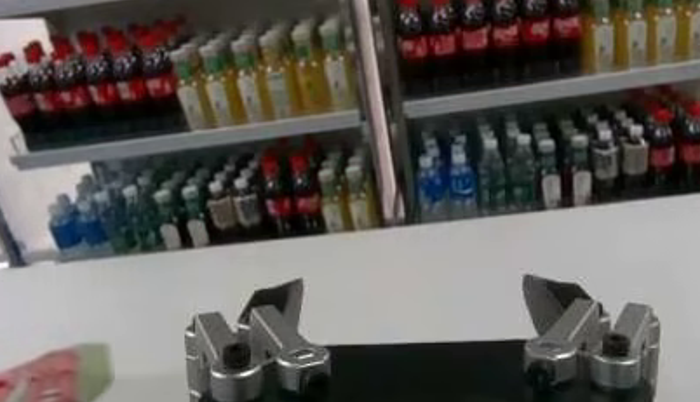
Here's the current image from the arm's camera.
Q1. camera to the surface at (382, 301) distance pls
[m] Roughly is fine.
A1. Approx. 0.49 metres.

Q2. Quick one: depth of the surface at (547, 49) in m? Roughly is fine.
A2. Approx. 1.28 metres.

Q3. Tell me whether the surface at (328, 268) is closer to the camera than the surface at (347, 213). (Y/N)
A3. Y.

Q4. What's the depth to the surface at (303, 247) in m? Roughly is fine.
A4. Approx. 0.60 metres.

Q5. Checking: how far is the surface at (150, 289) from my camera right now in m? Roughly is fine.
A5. Approx. 0.59 metres.

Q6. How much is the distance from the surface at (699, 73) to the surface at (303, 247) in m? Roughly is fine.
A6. Approx. 1.11 metres.

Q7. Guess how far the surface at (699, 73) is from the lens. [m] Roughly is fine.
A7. Approx. 1.23 metres.

